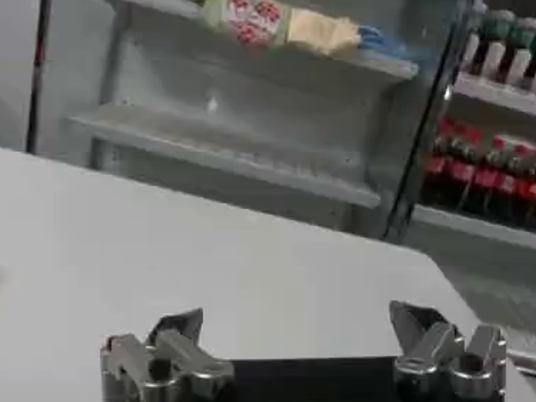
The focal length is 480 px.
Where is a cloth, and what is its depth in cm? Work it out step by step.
Location: (322, 33)
Opposite edges: (289, 26), (359, 41)
Size in pixels = √((359 − 289)² + (41 − 26)²) = 72 px
True size ≈ 18.1 cm
Distance from the camera = focal length × true size ÷ size in pixels = 480 × 18.1 ÷ 72 = 120.7 cm
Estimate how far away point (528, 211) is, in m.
1.366
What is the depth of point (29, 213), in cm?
49.0
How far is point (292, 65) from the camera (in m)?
1.569
